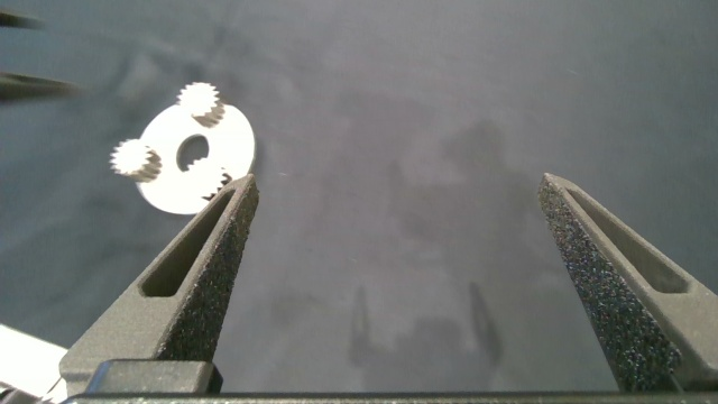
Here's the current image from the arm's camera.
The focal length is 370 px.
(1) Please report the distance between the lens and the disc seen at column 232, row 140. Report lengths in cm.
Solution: Around 41.0cm
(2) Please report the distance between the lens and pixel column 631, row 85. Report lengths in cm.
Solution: Around 36.7cm
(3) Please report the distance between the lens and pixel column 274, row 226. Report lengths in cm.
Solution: Around 38.2cm
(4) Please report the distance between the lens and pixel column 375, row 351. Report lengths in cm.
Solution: Around 33.6cm
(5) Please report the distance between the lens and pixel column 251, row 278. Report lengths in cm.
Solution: Around 37.1cm
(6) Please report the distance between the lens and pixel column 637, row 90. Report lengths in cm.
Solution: Around 36.4cm
